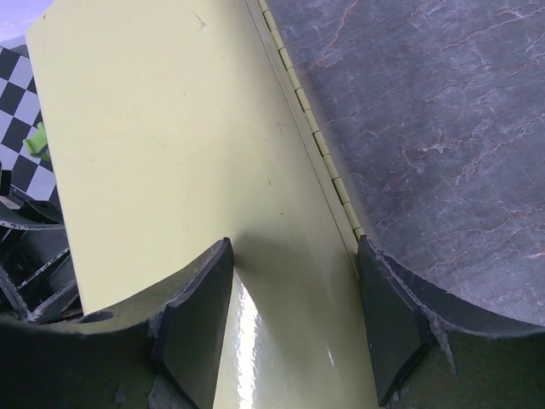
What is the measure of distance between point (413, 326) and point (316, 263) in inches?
2.77

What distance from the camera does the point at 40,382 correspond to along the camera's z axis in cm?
4.5

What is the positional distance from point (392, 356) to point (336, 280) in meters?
0.05

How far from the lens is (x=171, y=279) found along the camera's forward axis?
0.10 m

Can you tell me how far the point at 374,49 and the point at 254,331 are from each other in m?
0.30

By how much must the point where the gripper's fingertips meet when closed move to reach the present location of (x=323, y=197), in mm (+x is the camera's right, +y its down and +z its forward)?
(12, -20, 6)

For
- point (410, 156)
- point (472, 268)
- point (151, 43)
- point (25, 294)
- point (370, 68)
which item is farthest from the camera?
point (370, 68)

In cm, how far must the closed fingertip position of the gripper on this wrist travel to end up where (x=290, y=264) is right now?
0.7

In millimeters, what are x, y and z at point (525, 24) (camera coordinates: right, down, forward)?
(223, -159, 307)

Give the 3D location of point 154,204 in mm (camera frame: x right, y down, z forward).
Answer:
(-57, 0, 184)

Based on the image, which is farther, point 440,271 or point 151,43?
point 440,271

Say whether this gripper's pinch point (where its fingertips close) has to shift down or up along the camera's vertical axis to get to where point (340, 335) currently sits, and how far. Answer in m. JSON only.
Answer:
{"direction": "down", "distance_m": 0.033}

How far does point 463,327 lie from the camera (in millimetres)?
60

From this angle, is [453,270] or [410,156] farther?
[410,156]

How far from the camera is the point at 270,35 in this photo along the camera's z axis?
18.7 cm

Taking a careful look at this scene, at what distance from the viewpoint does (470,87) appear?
0.32 metres

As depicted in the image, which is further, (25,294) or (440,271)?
(440,271)

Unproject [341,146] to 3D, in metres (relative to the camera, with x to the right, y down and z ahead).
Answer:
(0.066, -0.055, 0.349)

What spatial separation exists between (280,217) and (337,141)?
218 mm

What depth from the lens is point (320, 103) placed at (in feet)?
1.19

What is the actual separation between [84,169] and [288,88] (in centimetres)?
12.1

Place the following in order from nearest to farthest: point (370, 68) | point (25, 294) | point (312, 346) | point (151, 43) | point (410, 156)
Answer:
point (312, 346) < point (151, 43) < point (25, 294) < point (410, 156) < point (370, 68)

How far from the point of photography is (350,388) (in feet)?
0.44

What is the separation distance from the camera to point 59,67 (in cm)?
22.1

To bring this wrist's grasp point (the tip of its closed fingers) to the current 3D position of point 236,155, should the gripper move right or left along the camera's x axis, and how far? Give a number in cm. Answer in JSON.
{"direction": "left", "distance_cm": 2.5}

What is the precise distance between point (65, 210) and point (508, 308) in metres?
0.32

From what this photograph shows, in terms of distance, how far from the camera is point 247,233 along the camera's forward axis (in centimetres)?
15.9
